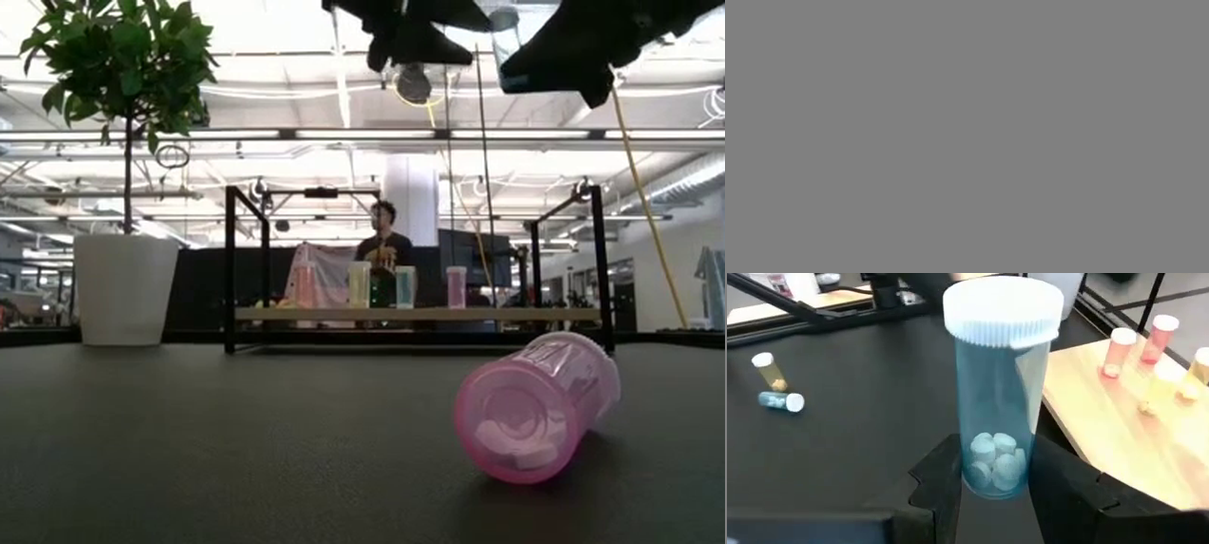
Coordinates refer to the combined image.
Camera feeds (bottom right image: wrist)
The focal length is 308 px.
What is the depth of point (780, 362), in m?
0.54
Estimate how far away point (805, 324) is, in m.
0.60
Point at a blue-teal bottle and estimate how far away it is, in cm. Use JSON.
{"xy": [996, 381], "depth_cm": 7.4}
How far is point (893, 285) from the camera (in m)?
0.59
